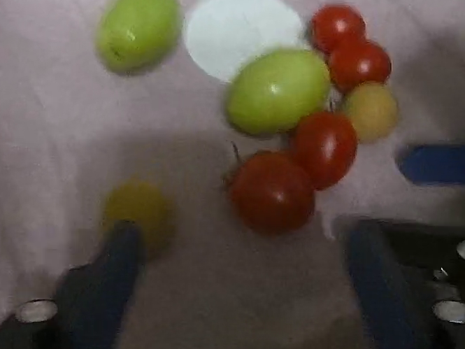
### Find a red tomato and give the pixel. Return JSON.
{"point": [273, 193]}

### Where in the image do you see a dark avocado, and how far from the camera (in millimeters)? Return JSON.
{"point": null, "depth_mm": null}

